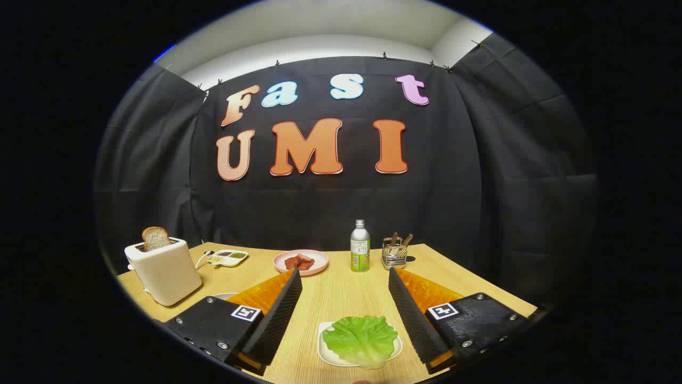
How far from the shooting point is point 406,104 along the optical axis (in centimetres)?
77.0

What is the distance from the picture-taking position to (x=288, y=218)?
0.866 meters

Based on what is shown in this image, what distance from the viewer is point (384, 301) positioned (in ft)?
1.198

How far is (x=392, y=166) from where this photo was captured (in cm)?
80.4

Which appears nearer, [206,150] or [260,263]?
[260,263]

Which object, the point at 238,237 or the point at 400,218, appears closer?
the point at 400,218

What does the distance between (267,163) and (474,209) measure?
43.79 inches

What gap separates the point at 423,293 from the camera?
0.304 feet

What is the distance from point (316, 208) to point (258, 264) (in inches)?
16.39

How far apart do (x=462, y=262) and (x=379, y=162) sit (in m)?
0.755

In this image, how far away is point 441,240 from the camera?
782 mm

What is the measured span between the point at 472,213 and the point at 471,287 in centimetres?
51.7

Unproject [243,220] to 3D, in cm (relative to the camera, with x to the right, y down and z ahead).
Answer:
(-60.3, 14.1, 89.8)

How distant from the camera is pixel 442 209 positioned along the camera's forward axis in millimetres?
774

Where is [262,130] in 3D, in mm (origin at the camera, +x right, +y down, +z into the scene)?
(-469, -440, 835)

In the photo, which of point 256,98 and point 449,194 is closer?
point 449,194

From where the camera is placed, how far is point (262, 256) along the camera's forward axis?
0.664 m
